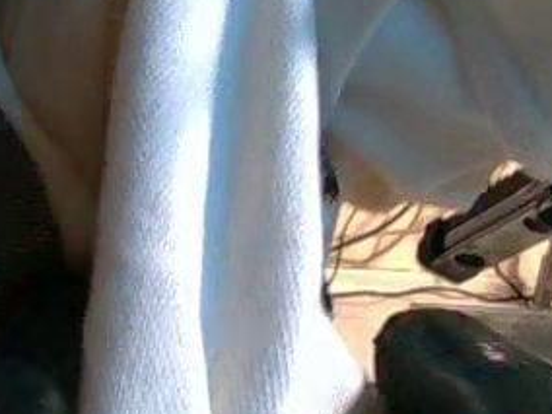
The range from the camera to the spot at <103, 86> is 9.1 centimetres.
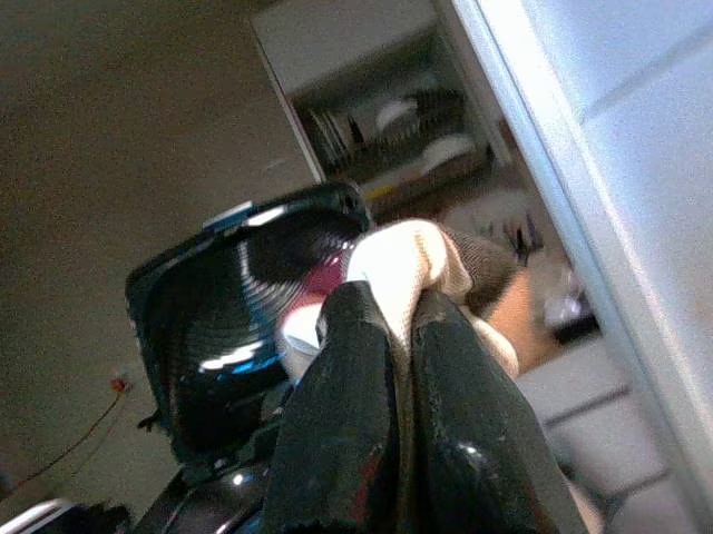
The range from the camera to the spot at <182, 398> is 87.2 centimetres.
